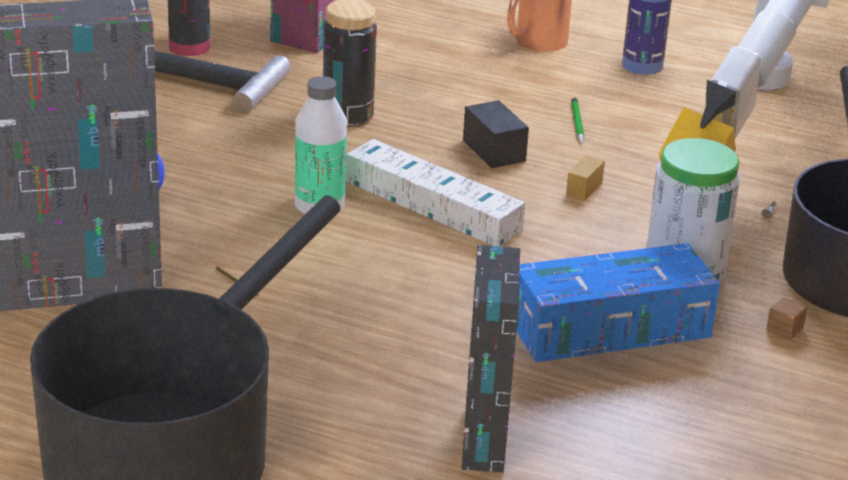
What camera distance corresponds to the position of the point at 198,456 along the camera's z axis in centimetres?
150.5

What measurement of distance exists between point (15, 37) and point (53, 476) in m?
0.40

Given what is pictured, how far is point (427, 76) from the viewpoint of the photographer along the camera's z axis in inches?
89.69

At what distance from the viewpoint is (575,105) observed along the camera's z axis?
2.21 m

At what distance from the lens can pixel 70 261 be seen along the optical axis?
5.867 feet

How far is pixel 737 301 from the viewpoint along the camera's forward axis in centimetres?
187.7

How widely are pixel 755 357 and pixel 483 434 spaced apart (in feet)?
1.10

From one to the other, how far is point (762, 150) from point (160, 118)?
705 mm

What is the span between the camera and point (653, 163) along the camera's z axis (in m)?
2.12

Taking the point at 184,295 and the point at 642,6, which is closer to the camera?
the point at 184,295

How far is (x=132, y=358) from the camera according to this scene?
5.475 ft

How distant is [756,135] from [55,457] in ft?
3.30

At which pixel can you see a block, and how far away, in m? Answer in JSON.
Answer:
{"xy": [585, 177], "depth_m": 2.021}

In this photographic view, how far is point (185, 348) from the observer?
1.67m

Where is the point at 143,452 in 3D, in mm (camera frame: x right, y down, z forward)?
(-226, 172, 1487)

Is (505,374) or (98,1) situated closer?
(505,374)

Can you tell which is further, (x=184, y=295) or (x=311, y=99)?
(x=311, y=99)

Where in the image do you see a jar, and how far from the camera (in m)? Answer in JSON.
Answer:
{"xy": [696, 200], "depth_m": 1.819}

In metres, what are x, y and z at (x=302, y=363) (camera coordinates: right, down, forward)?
(-0.115, 0.117, 1.749)
